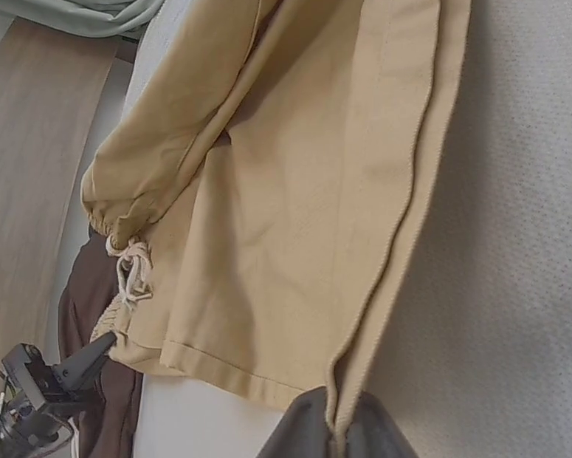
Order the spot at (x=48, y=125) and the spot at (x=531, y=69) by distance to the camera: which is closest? The spot at (x=531, y=69).
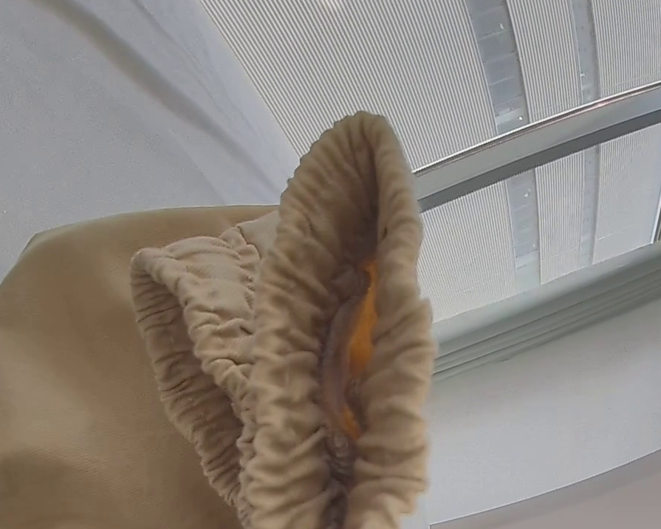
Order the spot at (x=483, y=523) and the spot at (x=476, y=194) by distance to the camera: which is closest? The spot at (x=476, y=194).
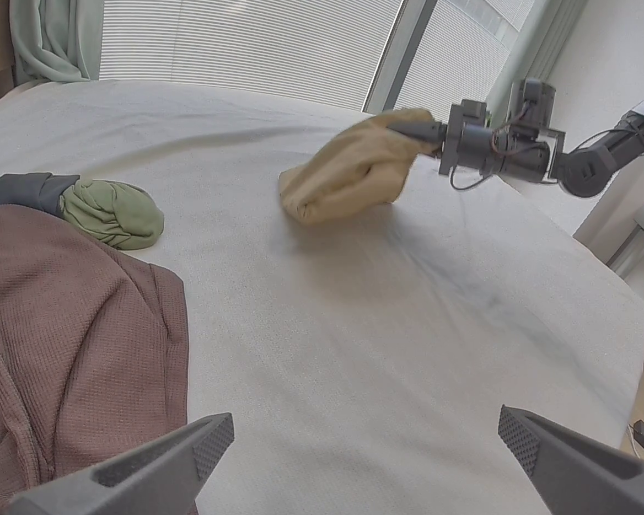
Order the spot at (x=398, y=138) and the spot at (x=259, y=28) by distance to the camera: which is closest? The spot at (x=398, y=138).
